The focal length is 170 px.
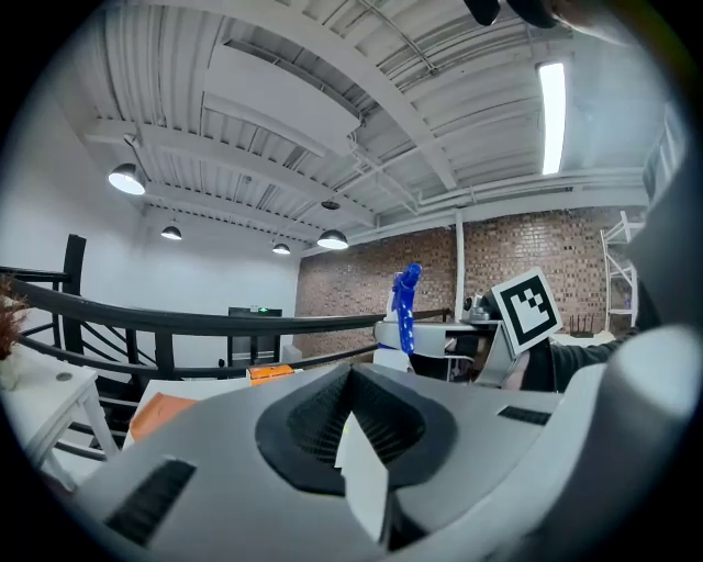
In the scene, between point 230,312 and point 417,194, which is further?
point 230,312

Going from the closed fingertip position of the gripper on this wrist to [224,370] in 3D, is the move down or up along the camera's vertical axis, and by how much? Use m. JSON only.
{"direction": "down", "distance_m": 0.339}

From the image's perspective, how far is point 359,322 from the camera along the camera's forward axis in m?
1.123

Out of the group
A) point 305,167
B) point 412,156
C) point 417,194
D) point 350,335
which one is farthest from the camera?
point 350,335

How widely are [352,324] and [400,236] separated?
11.420 feet

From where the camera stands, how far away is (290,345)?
7.037 metres

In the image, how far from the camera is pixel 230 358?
5770 mm

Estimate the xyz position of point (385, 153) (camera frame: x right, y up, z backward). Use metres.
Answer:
(0.485, 1.947, -2.188)

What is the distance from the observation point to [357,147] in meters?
1.771

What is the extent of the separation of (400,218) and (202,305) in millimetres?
6950

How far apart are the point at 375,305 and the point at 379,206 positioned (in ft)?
8.467

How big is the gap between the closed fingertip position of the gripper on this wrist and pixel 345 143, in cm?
232.9

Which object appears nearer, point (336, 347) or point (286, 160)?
point (286, 160)

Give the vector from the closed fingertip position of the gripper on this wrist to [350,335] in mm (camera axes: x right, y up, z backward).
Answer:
(-82, -1545, -4429)

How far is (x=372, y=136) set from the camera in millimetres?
1894

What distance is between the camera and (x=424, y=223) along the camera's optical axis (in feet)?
11.491

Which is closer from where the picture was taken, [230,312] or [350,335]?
[350,335]

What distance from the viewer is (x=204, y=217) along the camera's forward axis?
4.441 metres

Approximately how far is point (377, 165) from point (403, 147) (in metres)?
0.479

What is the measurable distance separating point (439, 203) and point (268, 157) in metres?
3.308

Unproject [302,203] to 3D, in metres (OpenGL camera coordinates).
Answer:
(-1.316, 1.948, -3.982)

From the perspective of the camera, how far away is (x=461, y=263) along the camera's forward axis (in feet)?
9.258

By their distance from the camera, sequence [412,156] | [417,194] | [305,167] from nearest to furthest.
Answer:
[412,156] → [305,167] → [417,194]

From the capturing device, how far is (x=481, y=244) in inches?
107.59

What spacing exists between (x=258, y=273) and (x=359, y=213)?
4.601 meters

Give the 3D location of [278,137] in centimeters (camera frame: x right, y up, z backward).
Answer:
(-110.5, 208.1, -188.4)

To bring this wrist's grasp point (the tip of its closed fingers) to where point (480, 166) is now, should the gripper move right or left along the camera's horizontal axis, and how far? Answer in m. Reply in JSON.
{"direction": "right", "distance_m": 2.120}
